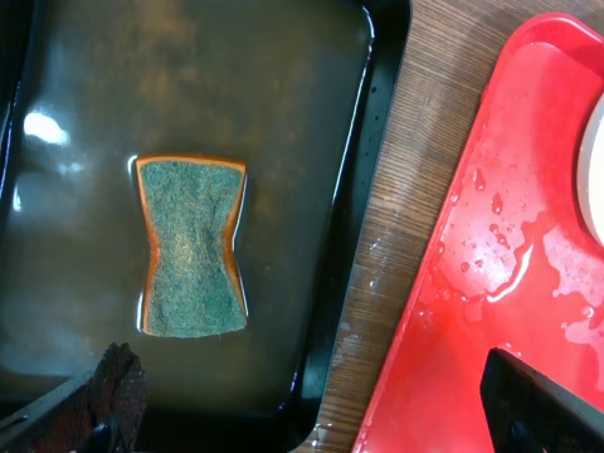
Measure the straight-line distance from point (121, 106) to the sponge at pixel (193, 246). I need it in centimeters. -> 8.4 cm
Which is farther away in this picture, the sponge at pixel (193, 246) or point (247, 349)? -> point (247, 349)
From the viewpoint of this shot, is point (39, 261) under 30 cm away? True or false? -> true
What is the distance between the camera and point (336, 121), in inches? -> 9.7 in
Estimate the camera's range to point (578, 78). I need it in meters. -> 0.293 m
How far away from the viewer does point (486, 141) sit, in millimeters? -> 277 mm
